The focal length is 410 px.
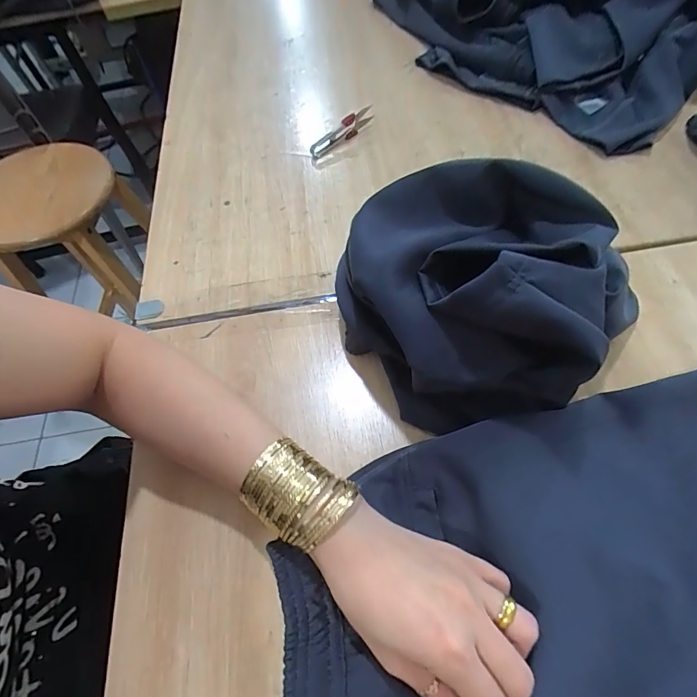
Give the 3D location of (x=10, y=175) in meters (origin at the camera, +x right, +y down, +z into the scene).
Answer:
(-0.696, -0.356, 0.838)

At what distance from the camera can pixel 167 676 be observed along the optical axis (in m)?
0.260

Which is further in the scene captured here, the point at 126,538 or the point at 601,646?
the point at 126,538

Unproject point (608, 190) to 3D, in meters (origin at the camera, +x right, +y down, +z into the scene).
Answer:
(0.285, -0.173, 0.446)

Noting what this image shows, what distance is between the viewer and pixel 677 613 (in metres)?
0.244

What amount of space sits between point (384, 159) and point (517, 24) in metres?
0.280

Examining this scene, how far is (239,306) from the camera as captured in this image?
0.407 metres

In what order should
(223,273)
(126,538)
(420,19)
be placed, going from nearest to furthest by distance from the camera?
(126,538) < (223,273) < (420,19)

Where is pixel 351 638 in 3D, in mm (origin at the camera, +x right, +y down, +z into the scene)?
(2, 176, 246)

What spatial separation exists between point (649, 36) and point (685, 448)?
0.529 metres

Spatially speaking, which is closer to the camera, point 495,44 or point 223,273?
point 223,273

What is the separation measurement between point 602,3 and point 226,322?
649mm

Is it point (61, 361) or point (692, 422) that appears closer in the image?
point (61, 361)

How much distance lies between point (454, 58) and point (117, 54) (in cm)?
214.2

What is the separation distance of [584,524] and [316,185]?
0.439m

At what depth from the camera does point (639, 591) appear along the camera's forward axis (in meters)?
0.251

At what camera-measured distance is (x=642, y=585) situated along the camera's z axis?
0.831ft

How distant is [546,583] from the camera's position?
25.5 cm

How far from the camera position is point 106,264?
84.6 centimetres

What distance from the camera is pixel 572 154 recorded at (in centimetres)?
48.3

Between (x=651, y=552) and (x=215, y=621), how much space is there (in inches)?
11.46

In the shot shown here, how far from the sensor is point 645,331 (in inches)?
14.15

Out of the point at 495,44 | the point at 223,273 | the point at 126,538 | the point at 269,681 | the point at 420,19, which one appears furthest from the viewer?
the point at 420,19
